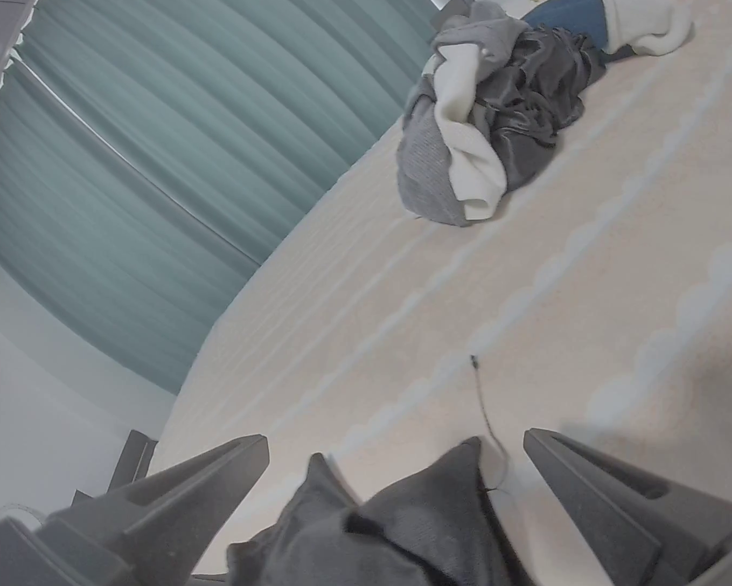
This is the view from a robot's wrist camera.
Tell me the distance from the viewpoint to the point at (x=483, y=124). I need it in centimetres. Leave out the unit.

21.0

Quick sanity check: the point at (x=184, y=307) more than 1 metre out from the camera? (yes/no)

yes

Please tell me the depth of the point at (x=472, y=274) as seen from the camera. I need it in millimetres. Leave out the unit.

197

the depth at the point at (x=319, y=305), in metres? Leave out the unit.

0.385

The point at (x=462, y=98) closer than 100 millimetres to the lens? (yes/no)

no

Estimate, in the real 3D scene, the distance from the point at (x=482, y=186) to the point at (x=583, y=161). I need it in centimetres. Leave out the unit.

8.6

